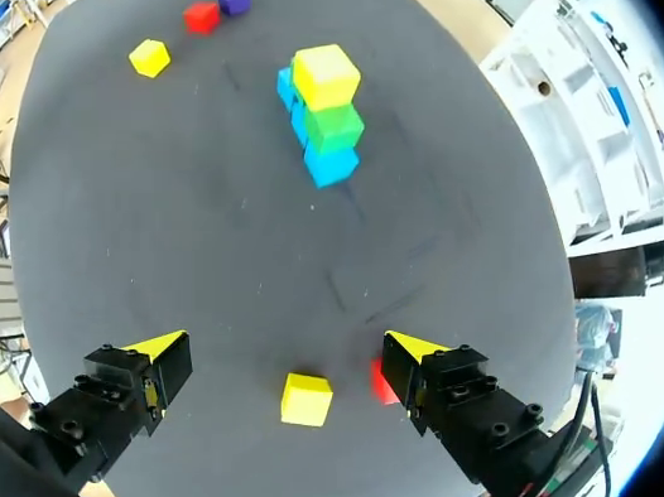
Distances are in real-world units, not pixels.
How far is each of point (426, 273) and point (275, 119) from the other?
18.8 cm

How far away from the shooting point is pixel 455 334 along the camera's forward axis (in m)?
0.223

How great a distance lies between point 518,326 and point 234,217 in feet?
1.034

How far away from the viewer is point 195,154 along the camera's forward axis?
0.195m

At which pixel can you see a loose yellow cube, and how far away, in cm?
[307, 397], 16.1 cm

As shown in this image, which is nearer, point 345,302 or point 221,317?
point 221,317

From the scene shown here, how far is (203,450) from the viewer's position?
0.547 feet

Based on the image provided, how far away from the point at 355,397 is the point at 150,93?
349 millimetres

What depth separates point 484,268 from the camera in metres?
0.237

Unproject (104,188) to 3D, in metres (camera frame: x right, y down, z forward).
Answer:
(-0.206, -0.055, 0.174)

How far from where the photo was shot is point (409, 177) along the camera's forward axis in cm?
23.0

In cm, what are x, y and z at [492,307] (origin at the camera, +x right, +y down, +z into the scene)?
(16.8, 6.0, 23.5)

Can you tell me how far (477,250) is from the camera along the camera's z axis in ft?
0.778

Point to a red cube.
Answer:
(379, 381)

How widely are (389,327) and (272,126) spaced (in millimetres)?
197

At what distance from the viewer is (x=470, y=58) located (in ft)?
0.923

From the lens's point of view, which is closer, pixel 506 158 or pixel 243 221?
pixel 243 221

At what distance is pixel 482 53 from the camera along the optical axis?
1294mm

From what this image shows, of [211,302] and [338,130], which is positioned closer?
[338,130]
